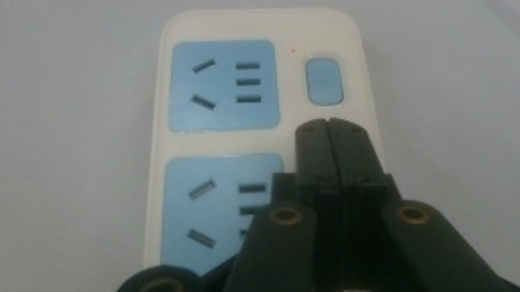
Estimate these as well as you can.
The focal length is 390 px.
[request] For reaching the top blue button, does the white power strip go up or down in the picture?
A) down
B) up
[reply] B
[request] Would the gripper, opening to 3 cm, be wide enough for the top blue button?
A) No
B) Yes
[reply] B
